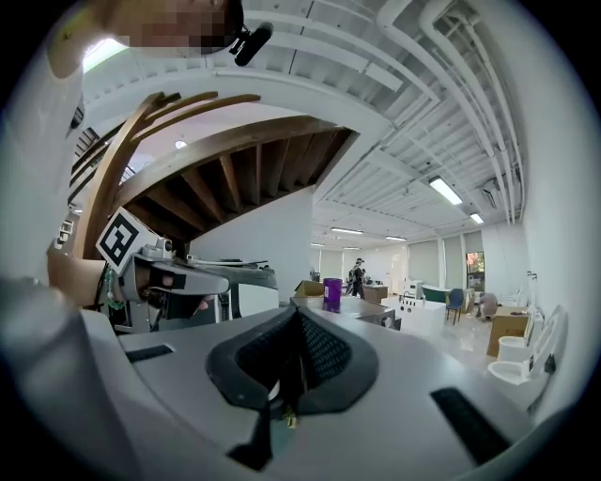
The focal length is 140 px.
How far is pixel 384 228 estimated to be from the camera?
4573 mm

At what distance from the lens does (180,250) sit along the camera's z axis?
158.0 cm

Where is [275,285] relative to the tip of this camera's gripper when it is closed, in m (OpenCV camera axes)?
(-0.160, 0.228, 0.715)

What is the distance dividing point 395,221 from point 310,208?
302.3 cm

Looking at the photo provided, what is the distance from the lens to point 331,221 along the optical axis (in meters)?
4.358

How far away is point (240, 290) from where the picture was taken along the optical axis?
2.113 ft

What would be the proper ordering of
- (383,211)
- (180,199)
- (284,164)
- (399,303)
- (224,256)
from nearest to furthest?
1. (180,199)
2. (284,164)
3. (224,256)
4. (399,303)
5. (383,211)

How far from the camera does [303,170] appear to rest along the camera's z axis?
1.851 meters

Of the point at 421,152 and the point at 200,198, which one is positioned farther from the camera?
the point at 421,152

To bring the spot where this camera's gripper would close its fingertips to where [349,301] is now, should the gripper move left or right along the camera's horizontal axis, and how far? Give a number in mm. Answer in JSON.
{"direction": "right", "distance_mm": 381}

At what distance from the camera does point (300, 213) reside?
2.257 meters

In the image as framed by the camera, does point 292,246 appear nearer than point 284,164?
No

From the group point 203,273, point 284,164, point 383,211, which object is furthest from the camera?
point 383,211

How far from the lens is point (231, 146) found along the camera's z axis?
0.763m

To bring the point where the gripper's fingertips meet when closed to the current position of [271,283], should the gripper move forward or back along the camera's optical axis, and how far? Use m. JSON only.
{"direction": "forward", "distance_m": 0.681}

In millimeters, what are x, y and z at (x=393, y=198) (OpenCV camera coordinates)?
(2002, -879, 2764)

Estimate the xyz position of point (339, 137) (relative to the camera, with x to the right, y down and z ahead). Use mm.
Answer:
(420, -1173, 1420)

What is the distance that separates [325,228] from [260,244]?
3.087m

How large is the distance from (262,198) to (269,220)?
1.097 feet

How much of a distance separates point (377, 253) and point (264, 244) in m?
5.340

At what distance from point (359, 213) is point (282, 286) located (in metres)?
2.559

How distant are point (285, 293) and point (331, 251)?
440.9 centimetres

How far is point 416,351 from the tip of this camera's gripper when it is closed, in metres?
0.086

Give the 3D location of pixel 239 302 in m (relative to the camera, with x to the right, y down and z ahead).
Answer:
(-0.312, 0.313, 0.630)

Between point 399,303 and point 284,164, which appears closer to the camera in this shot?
point 284,164

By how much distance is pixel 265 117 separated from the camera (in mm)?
904

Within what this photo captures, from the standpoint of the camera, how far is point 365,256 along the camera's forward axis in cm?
572.0
